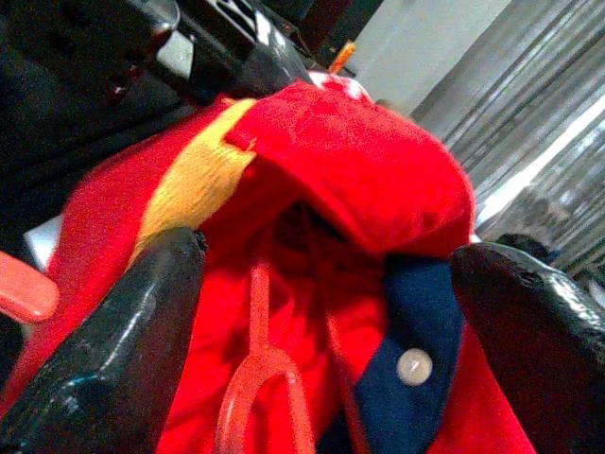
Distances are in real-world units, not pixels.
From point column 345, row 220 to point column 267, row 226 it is 4 centimeters.
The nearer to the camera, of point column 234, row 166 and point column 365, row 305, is point column 234, row 166.
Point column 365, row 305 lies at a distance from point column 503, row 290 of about 7 centimeters.
